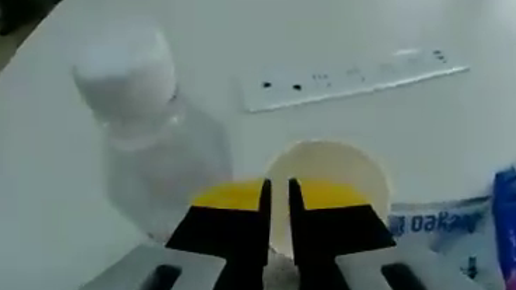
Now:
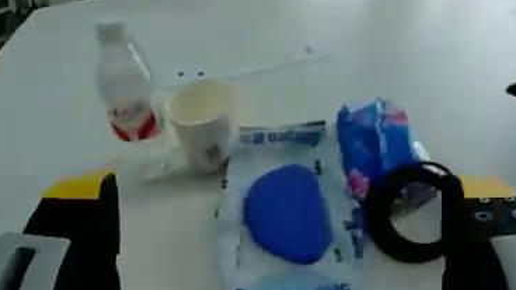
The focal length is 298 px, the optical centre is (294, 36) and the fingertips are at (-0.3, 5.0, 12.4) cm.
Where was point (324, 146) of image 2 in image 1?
[483, 232]
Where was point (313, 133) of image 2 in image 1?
[473, 215]
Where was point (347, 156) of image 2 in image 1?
[505, 244]
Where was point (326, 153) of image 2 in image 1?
[483, 243]
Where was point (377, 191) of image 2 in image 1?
out of view
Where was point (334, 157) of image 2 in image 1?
[491, 248]
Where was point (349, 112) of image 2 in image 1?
out of view
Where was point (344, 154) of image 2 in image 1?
[501, 242]
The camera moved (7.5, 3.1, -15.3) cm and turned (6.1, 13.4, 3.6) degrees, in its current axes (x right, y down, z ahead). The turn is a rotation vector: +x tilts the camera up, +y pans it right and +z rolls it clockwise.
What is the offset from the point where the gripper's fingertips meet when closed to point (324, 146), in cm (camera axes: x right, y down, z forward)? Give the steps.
In image 1: (483, 232)
Lens distortion: too large to triangulate
Depth by eye ≈ 32.0 cm
Right of the camera ≈ 3.4 cm
Down from the camera ≈ 12.5 cm
Offset = (right, down, depth) − fingertips = (3.4, 12.5, 32.0) − (-0.3, 5.0, 12.4) = (3.7, 7.5, 19.6) cm
Between the fingers? no
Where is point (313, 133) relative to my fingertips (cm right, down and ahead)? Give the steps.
In image 1: (473, 215)
Lens distortion: too large to triangulate
Depth by eye ≈ 33.1 cm
Right of the camera ≈ 2.2 cm
Down from the camera ≈ 11.3 cm
Offset = (right, down, depth) − fingertips = (2.2, 11.3, 33.1) − (-0.3, 5.0, 12.4) = (2.5, 6.3, 20.7) cm
Between the fingers? no
